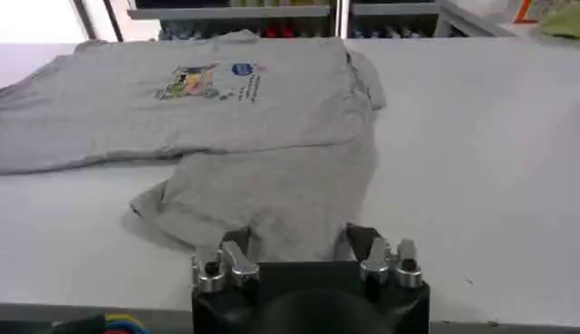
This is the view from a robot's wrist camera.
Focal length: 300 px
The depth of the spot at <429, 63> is fifty-two centimetres.
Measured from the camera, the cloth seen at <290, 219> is twenty-four centimetres away.
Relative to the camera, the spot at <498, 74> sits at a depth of forty-seven centimetres.
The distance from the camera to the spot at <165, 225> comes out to twenty-four centimetres.
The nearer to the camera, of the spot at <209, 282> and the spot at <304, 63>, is the spot at <209, 282>.
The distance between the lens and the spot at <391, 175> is twenty-nine centimetres.
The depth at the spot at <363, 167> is thirty centimetres.
